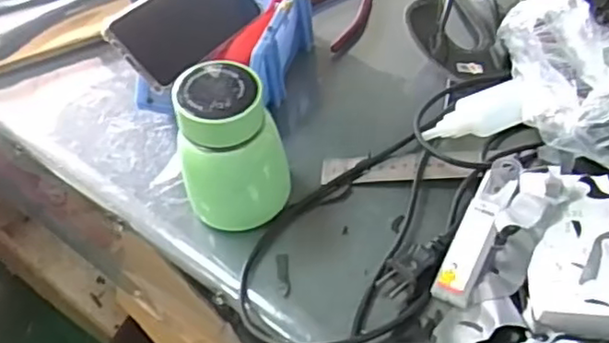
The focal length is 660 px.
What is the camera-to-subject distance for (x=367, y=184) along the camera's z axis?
551 millimetres

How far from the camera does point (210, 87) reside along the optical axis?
472mm

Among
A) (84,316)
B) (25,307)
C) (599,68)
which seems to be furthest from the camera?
(25,307)

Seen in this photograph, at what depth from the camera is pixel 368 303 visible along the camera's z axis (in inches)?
19.02

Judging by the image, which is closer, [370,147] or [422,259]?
[422,259]

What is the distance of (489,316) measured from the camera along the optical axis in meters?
0.45

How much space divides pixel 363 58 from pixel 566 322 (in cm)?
35.1

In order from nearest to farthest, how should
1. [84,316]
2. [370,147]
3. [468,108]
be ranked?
1. [468,108]
2. [370,147]
3. [84,316]

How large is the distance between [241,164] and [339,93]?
20.0cm

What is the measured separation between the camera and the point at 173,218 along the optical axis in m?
0.56

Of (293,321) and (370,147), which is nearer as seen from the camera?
(293,321)

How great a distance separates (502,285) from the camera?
18.52 inches

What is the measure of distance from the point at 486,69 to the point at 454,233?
20.6 centimetres

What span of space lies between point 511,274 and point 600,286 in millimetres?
63

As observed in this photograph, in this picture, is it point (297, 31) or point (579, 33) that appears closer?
point (579, 33)

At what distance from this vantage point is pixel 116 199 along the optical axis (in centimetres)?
57.6

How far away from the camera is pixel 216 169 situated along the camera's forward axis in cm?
50.1

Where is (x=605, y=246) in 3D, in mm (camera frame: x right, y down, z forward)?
(209, 52, 457)

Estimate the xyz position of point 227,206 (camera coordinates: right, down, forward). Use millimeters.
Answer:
(-60, 27, 522)

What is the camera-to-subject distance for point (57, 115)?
649 mm

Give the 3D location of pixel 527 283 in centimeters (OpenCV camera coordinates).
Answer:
(15.8, 7.9, 47.0)

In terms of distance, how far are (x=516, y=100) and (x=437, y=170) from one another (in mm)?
90

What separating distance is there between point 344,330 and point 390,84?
268mm
